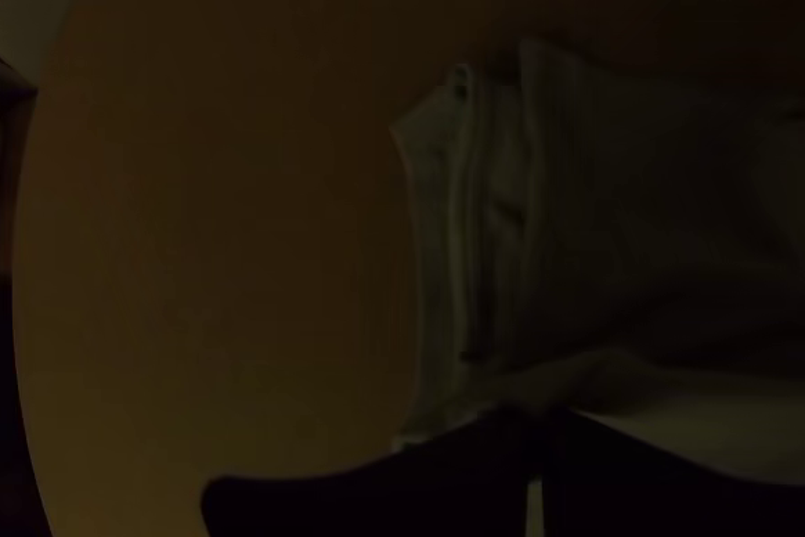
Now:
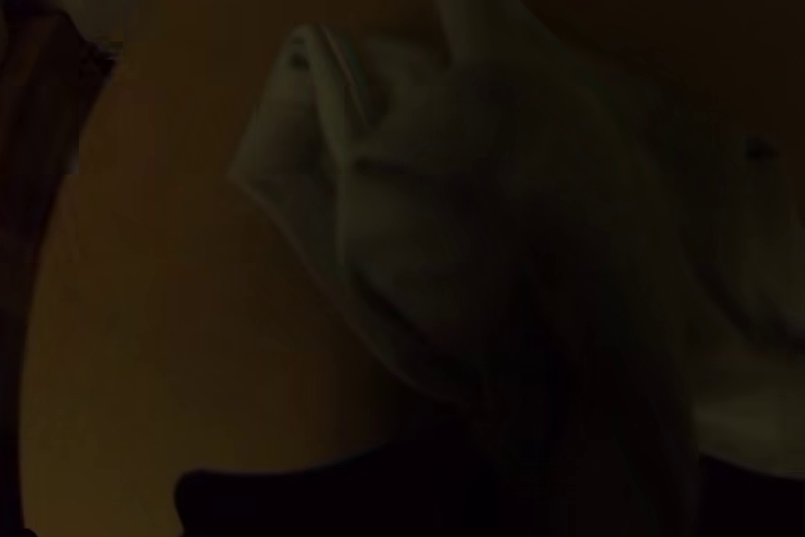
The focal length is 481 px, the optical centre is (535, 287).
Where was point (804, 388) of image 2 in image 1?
[466, 306]
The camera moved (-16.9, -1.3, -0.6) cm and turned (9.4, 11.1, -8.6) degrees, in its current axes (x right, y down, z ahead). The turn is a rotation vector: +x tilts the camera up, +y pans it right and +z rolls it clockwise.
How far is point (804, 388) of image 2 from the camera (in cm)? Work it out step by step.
In image 1: (466, 306)
Lens distortion: too large to triangulate
Depth ~ 16.9 cm
